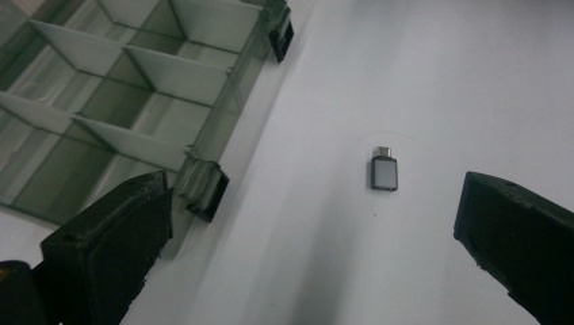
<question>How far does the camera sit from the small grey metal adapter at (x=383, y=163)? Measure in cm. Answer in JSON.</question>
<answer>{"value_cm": 17.2}</answer>
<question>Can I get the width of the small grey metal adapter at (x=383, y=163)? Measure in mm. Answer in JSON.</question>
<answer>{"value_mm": 15}</answer>
